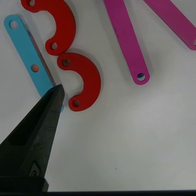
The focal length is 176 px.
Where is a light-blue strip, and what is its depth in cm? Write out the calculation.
Pixel: (29, 57)
Edge pixels: (20, 58), (38, 49)
Apparent span = √((38 - 20)² + (58 - 49)²) = 20 px
True span ≈ 2.3 cm
Distance = focal length · true span / apparent span = 176 · 2.3 / 20 = 20.2 cm
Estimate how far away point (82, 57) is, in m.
0.202
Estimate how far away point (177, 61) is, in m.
0.208
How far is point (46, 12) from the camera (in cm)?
19.7
